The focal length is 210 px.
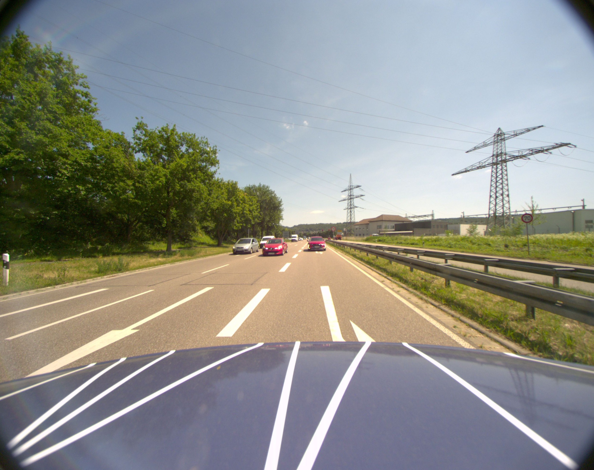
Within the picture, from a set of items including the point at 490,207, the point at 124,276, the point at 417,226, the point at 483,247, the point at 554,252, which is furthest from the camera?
the point at 417,226

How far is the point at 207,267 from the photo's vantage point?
1214cm

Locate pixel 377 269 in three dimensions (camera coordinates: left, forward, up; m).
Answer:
(-3.46, 9.10, -1.39)

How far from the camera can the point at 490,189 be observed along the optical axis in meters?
44.3

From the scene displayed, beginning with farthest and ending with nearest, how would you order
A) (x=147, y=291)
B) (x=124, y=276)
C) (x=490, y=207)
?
1. (x=490, y=207)
2. (x=124, y=276)
3. (x=147, y=291)

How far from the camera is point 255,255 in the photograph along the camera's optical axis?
19.3 metres

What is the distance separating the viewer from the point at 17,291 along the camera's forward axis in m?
6.74

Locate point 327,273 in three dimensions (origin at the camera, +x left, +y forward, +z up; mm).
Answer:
(-1288, 9040, -1578)

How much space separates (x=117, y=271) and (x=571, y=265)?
2536cm

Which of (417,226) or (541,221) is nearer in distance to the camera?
(541,221)

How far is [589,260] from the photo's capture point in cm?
1251

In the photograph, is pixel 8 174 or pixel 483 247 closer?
pixel 8 174

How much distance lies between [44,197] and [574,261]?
118 feet

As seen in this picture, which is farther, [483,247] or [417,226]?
[417,226]

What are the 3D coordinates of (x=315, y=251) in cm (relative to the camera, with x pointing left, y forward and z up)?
(-178, 2190, -146)

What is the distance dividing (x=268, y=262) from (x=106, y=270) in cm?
791

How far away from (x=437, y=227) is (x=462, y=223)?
14195 mm

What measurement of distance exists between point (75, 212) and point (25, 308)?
2372 cm

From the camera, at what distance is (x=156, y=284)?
7.95 meters

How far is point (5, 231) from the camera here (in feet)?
42.8

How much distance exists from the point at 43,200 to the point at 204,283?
1659 cm

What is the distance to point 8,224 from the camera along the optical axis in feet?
42.5

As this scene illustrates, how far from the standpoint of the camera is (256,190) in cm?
4627
